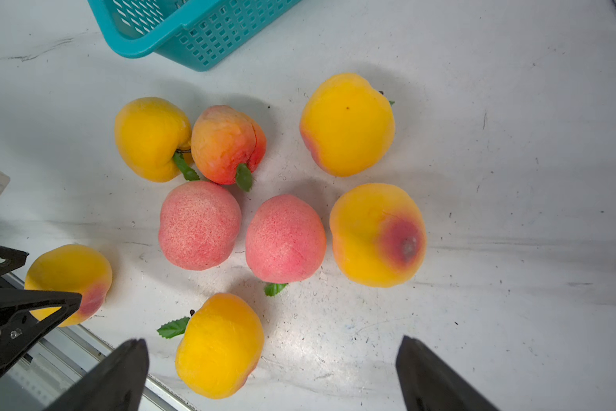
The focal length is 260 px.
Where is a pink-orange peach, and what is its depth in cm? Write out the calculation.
Pixel: (285, 244)
Opposite edges: (246, 239), (326, 239)
Size in the image = 326 - 246 = 80 px
Physical size ~ 6.7 cm
Distance from the camera = focal length * physical size / size in the image = 260 * 6.7 / 80 = 21.8 cm
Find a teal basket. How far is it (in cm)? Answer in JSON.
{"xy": [180, 23], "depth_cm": 20.1}
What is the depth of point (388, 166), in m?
0.26
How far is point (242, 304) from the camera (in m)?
0.25
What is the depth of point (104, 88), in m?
0.34
